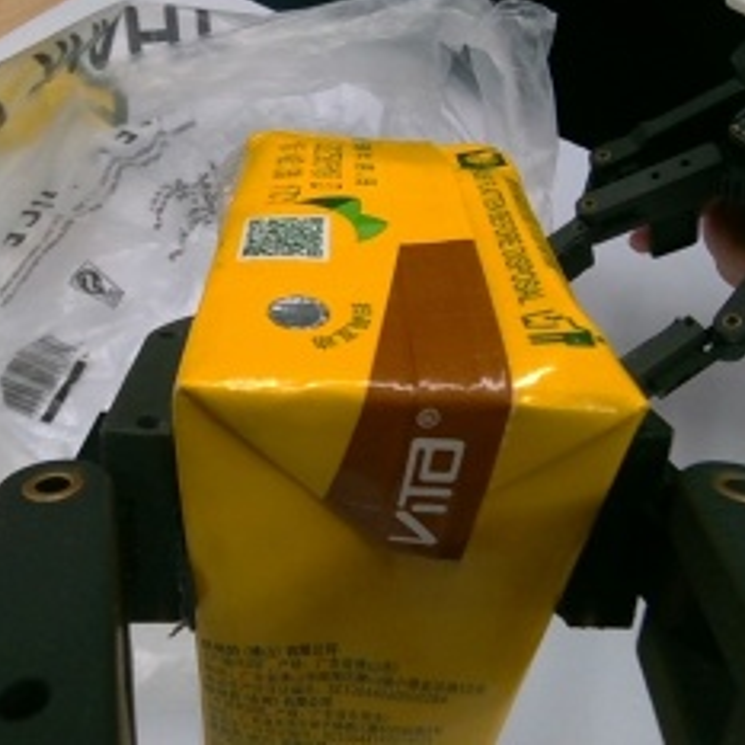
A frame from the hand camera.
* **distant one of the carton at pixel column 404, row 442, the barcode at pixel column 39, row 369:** The barcode
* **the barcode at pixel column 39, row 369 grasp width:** 2.5 centimeters
